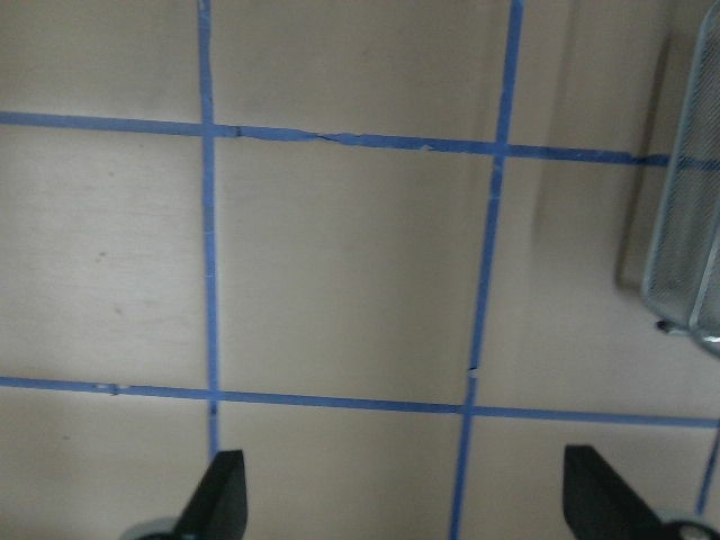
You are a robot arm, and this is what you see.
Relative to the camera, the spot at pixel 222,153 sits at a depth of forty-three centimetres.
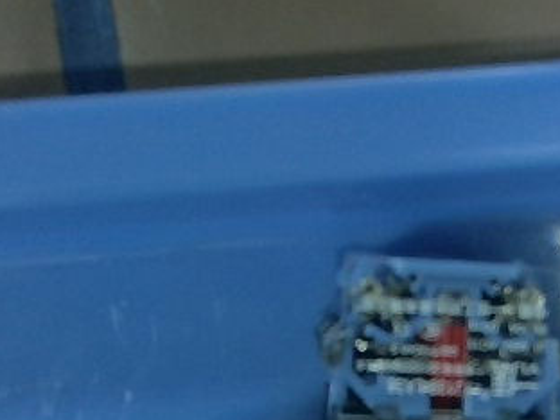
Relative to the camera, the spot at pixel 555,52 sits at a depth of fifteen centimetres.
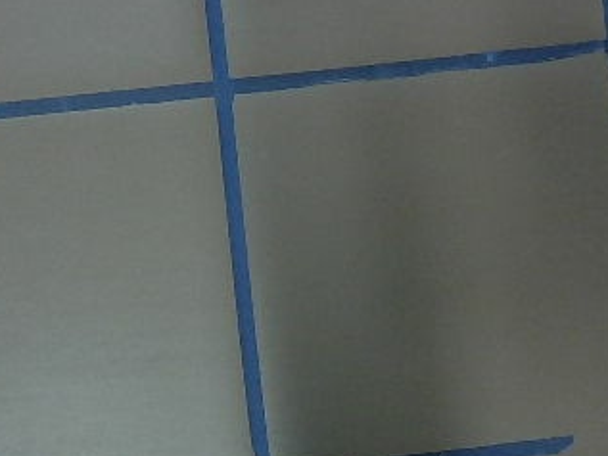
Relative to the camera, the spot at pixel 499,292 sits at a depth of fifty-five centimetres.
